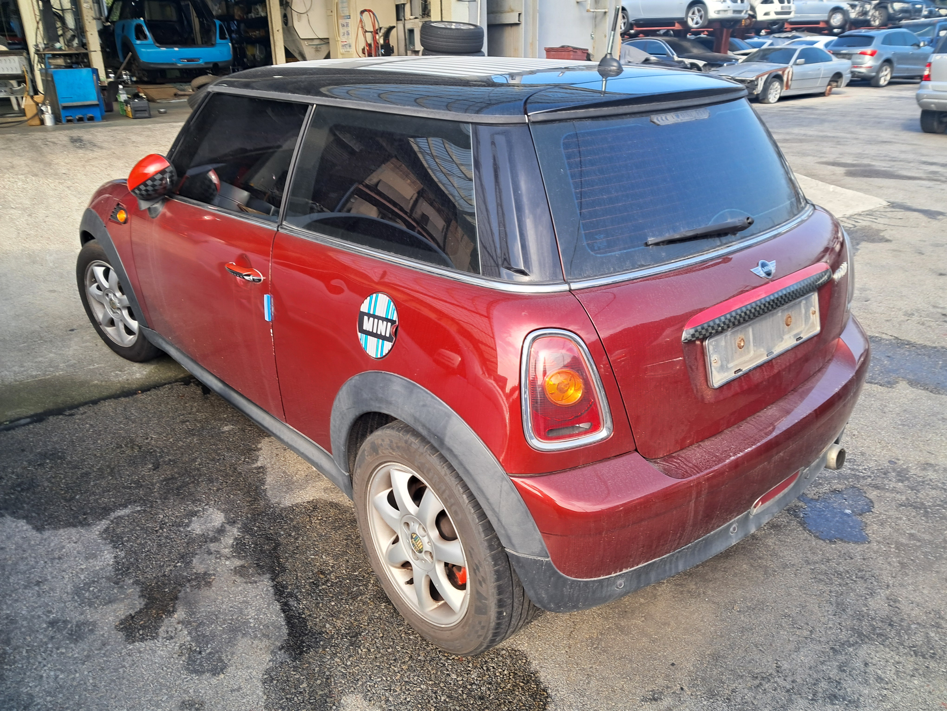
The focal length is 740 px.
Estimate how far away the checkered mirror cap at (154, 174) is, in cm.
260.8
